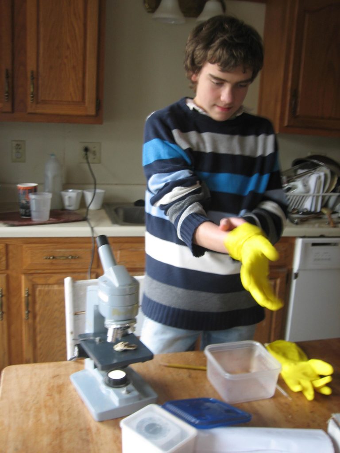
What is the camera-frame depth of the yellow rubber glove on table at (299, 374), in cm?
95.8
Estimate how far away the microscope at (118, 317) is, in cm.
84.5
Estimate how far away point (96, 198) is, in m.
2.322
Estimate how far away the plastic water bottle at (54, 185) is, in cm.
227.3
